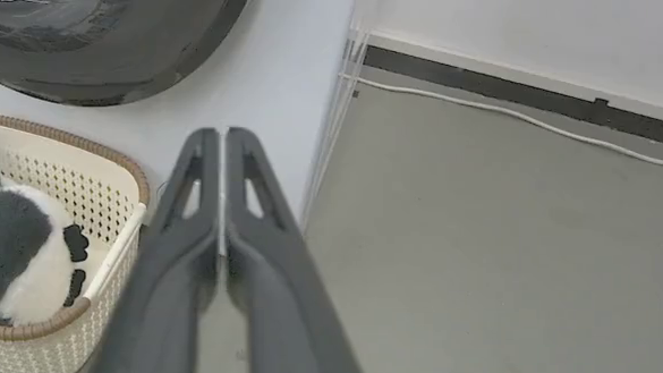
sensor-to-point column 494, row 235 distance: 835 mm.
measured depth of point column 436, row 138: 959 mm.
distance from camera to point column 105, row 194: 614 mm.
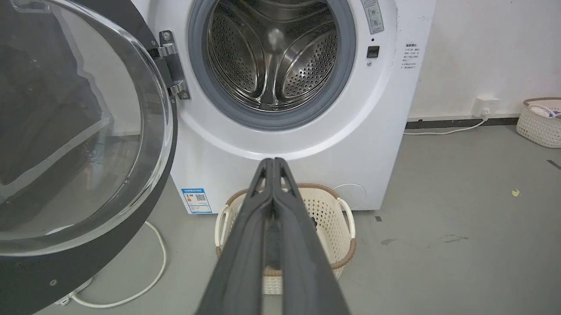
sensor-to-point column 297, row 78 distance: 779 mm.
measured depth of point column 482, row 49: 865 mm.
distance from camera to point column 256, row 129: 530 mm.
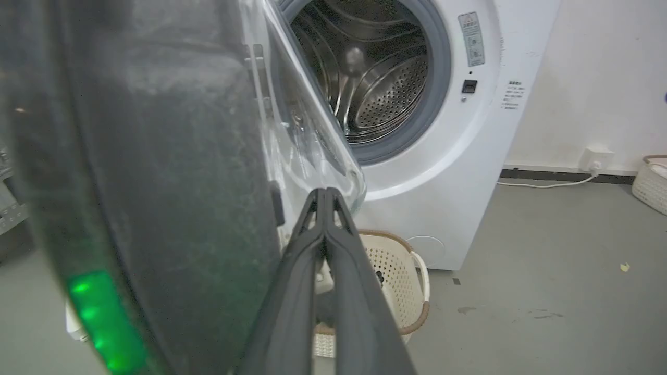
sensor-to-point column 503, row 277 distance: 666 mm.
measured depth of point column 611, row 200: 928 mm.
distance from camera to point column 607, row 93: 857 mm.
